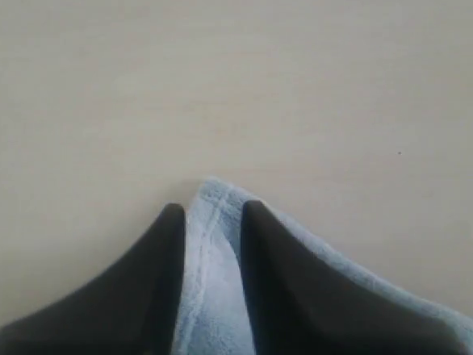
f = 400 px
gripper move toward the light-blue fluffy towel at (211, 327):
Left: 0.1 in, down: 5.1 in, forward: 3.9 in.
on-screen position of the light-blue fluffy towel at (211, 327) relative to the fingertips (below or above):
Below.
